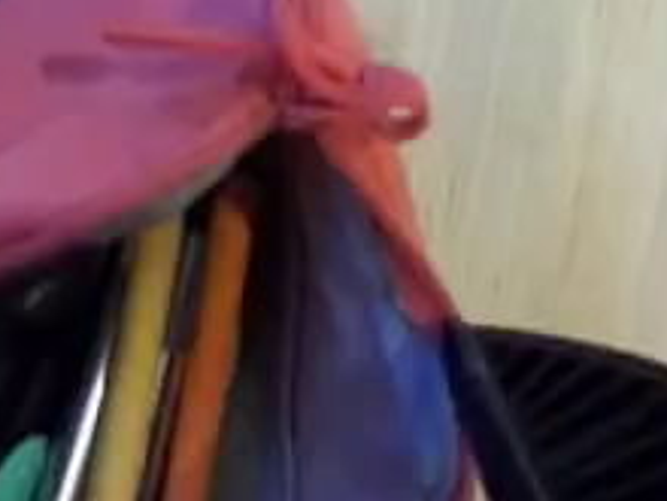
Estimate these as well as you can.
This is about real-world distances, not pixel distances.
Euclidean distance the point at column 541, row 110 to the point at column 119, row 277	15.7 cm.
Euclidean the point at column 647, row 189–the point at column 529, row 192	4.7 cm.
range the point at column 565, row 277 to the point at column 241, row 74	17.0 cm.
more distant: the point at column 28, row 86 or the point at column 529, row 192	The point at column 529, row 192.
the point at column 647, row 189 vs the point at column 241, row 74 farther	The point at column 647, row 189.
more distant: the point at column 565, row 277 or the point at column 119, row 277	The point at column 565, row 277.
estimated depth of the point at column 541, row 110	34.2 cm.
